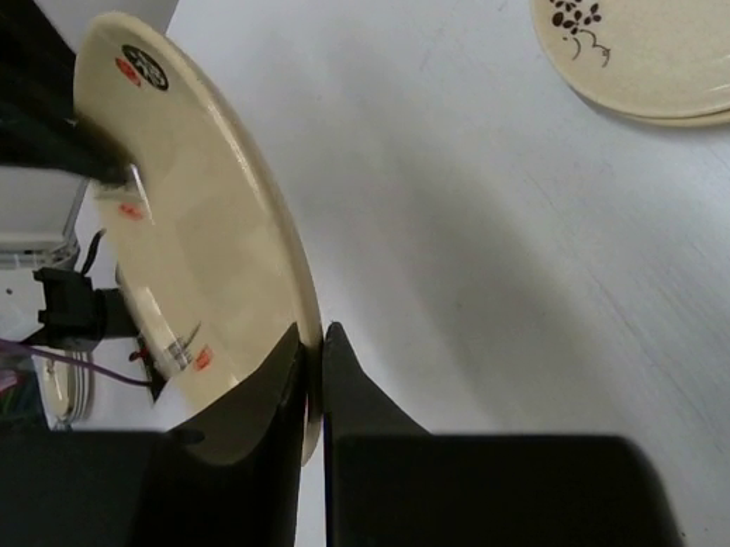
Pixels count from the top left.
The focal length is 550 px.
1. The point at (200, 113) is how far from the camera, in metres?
0.162 metres
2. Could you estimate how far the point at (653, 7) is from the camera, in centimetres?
25.9 centimetres
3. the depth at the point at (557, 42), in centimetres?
27.9 centimetres
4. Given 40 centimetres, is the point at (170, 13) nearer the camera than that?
No
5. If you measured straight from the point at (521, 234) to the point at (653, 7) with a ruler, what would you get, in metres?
0.125 metres
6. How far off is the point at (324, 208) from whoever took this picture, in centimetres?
44.2 centimetres
